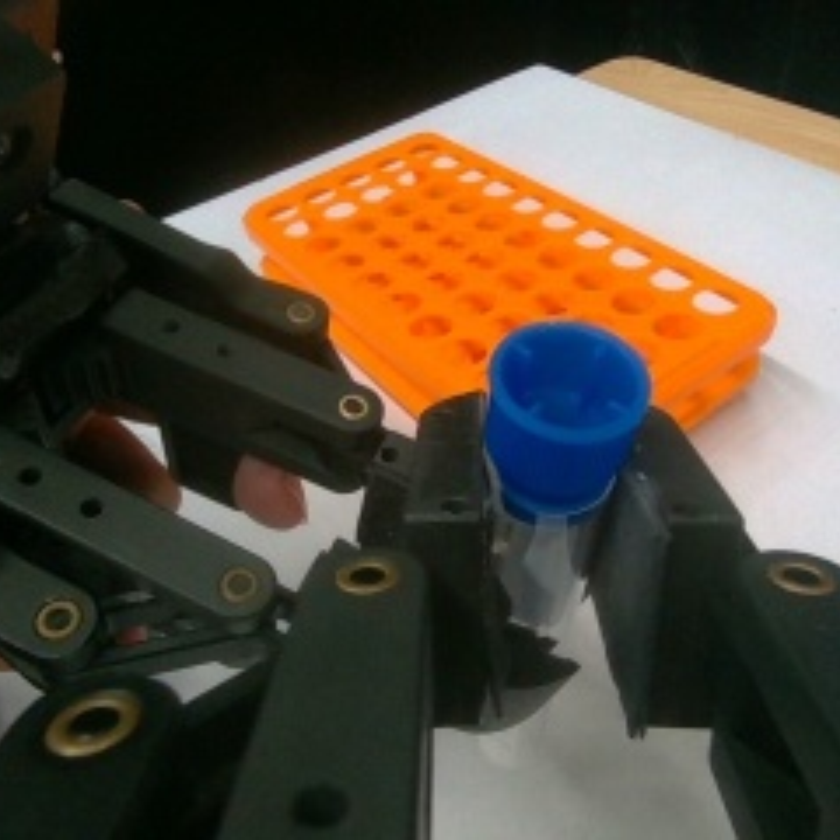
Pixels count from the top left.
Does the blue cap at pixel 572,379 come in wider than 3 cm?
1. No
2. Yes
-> 1. No
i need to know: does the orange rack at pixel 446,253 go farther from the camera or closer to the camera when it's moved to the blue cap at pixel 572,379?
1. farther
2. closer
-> 2. closer
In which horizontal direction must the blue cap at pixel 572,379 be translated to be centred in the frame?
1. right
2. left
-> 2. left
